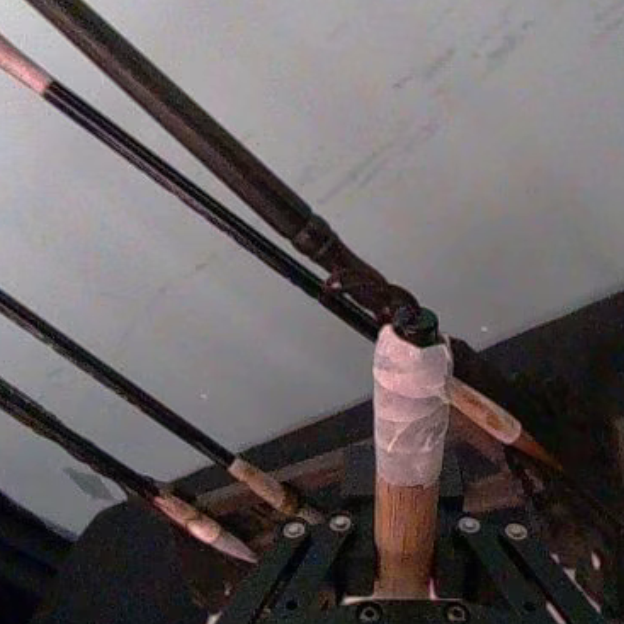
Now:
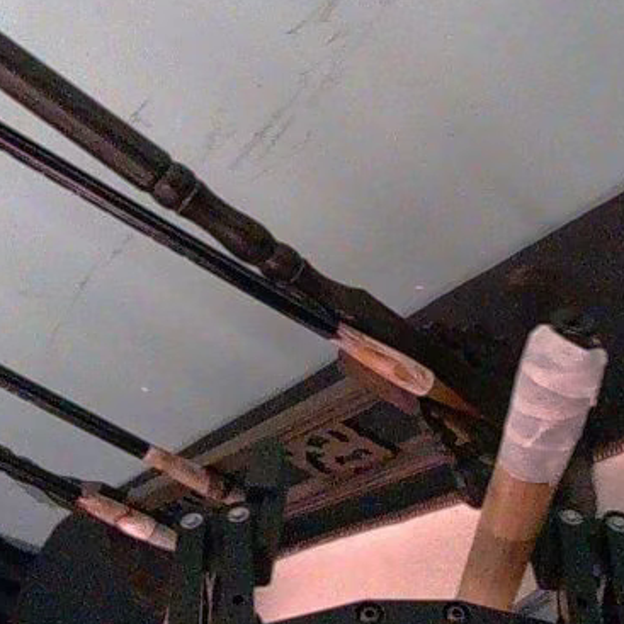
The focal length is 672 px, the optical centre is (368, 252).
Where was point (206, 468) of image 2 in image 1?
[283, 484]
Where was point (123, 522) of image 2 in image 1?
[192, 524]
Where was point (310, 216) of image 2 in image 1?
[389, 252]
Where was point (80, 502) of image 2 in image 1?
[157, 501]
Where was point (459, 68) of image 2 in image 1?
[552, 132]
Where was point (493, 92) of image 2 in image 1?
[582, 157]
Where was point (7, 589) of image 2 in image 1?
[42, 571]
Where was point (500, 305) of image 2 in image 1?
[565, 356]
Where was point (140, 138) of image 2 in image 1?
[288, 191]
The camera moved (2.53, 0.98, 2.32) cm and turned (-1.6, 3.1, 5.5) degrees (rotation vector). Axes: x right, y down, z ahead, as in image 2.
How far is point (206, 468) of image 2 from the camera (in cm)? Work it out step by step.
Same point in image 1: (283, 484)
Lens distortion: small
Without the rotation = (283, 484) rotated by (1.6, -3.1, -5.5) degrees = (269, 474)
Parallax in x = 269 - 206 = 63 px
Pixels from centre = 269 - 368 = -99 px
Depth = (focal length * move right - pixels from centre * move ahead) / parallax = (672 * 2.53 - (-99) * 2.32) / 63 = (1700.16 - (-229.68)) / 63 = 1929.84 / 63 = 30.6 cm
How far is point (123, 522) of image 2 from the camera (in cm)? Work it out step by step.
Same point in image 1: (192, 524)
Lens distortion: small
Without the rotation = (192, 524) rotated by (1.6, -3.1, -5.5) degrees = (181, 524)
Parallax in x = 181 - 123 = 58 px
Pixels from centre = 181 - 368 = -187 px
Depth = (focal length * move right - pixels from centre * move ahead) / parallax = (672 * 2.53 - (-187) * 2.32) / 58 = (1700.16 - (-433.84)) / 58 = 2134 / 58 = 36.8 cm
